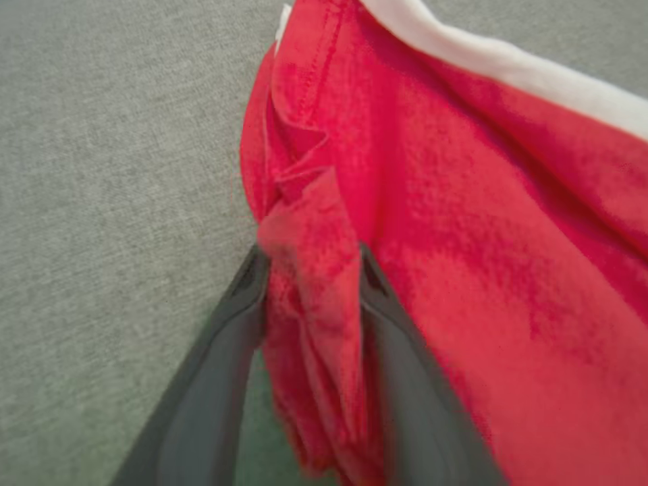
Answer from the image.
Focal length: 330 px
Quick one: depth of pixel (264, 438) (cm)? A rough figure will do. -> About 8 cm.
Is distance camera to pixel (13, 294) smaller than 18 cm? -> Yes.
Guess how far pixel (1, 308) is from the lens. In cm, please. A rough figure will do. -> About 8 cm.
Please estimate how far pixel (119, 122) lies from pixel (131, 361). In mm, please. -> About 76 mm.
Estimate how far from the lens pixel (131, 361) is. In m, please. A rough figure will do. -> About 0.08 m.
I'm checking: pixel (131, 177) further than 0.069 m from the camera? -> Yes.
